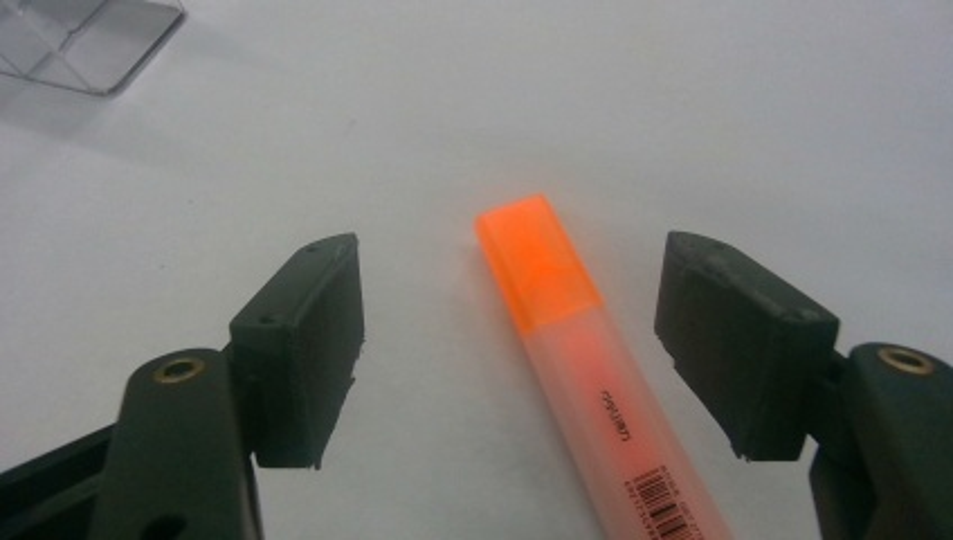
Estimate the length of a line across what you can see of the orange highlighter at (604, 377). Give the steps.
Actual size: about 2.5 cm
Edge pixels: (549, 407), (635, 361)
Size in pixels = sqrt((635 - 549)^2 + (407 - 361)^2) = 98 px
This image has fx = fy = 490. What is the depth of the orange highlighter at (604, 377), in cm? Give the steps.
Depth = focal length * actual size / size in pixels = 490 * 2.5 / 98 = 12.5 cm
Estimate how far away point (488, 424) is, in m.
0.133
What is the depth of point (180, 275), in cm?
15.9
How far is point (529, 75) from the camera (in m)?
0.195
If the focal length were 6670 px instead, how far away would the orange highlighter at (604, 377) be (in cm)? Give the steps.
Depth = focal length * actual size / size in pixels = 6670 * 2.5 / 98 = 170.2 cm
